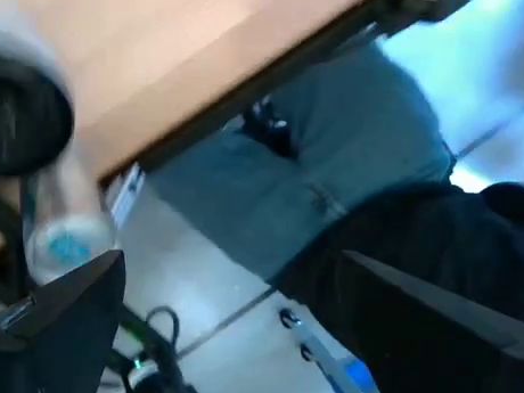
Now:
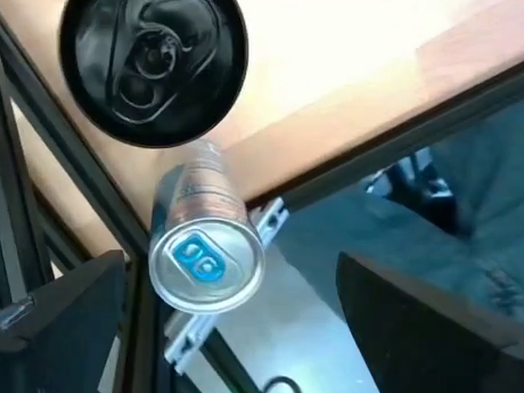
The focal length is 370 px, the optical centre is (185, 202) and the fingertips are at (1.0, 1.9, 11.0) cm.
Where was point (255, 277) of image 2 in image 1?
[116, 245]
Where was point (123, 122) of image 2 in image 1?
out of view
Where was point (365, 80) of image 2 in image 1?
[195, 59]
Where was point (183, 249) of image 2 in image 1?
[51, 242]
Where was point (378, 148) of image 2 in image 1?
[219, 109]
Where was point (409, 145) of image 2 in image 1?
[245, 100]
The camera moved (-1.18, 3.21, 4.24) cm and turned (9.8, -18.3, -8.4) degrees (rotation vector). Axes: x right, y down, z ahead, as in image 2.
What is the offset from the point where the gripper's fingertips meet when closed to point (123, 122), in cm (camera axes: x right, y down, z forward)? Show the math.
Match in image 1: out of view, so can't triangulate
Depth by eye: about 11.4 cm
Right of the camera = (x - centre x) * depth / focal length = (123 - 185) * 11.4 / 370 = -1.9 cm
Down from the camera = (y - centre y) * depth / focal length = (122 - 202) * 11.4 / 370 = -2.5 cm
Offset = (right, down, depth) - fingertips = (-1.9, -2.5, 11.4) - (1.0, 1.9, 11.0) = (-2.9, -4.4, 0.4) cm
Would closing now pinch that exact spot? no
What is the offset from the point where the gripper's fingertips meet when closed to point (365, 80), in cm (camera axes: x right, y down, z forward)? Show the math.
Match in image 1: (195, 59)
Lens distortion: small
With the camera's turn undone = (195, 59) rotated by (-9.8, 18.3, 8.4) degrees = (332, 133)
Parallax in y = 133 - 80 = 53 px
Pixels from centre = 133 - 202 = -69 px
Depth = (focal length * move down - pixels from centre * move ahead) / parallax = (370 * 3.21 - (-69) * 4.24) / 53 = (1187.7 - (-292.56)) / 53 = 1480.26 / 53 = 27.9 cm
Right of the camera: about 13.7 cm
Down from the camera: about -9.3 cm
Offset = (right, down, depth) - fingertips = (13.7, -9.3, 27.9) - (1.0, 1.9, 11.0) = (12.7, -11.2, 16.9) cm
Would closing now pinch that exact spot? no
